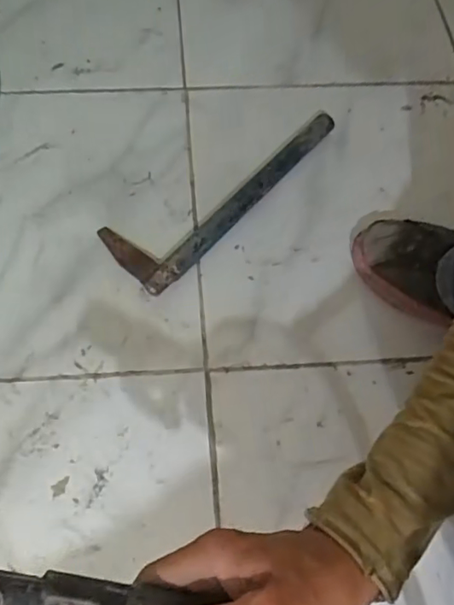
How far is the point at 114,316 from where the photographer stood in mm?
601

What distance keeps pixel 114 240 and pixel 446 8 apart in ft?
2.53

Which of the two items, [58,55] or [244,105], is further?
[244,105]

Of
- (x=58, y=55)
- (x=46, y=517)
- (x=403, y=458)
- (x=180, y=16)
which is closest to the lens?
(x=403, y=458)

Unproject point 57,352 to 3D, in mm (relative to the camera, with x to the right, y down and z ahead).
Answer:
(-178, 52, 579)

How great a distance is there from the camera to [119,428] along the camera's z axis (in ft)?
1.80

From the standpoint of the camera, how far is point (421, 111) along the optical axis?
80.0 centimetres

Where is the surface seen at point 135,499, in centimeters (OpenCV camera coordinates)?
(-8.6, 18.3, 52.0)

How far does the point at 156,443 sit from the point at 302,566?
0.27 metres

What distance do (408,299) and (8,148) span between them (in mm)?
528

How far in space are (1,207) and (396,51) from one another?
2.359ft

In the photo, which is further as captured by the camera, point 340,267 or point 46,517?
point 340,267

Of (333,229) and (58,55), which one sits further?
(58,55)

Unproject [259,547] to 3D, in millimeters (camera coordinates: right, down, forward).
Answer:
(17, 133, 307)

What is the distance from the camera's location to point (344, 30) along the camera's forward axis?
0.88 meters

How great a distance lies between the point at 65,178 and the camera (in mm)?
682

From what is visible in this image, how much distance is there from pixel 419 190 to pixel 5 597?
0.65m

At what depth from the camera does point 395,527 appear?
0.32m

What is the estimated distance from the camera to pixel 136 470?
1.746 feet

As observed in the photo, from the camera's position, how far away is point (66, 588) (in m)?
0.28

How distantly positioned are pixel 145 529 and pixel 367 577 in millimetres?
261

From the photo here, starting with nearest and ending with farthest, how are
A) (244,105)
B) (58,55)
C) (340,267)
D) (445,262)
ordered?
(445,262) < (340,267) < (58,55) < (244,105)

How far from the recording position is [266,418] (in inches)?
22.08
